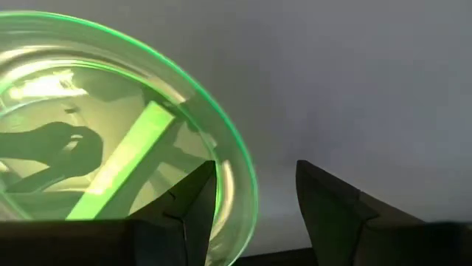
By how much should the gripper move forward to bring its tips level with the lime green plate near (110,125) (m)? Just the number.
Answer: 0.012
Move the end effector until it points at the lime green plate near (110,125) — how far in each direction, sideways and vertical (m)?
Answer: 0.070 to the left, 0.019 up
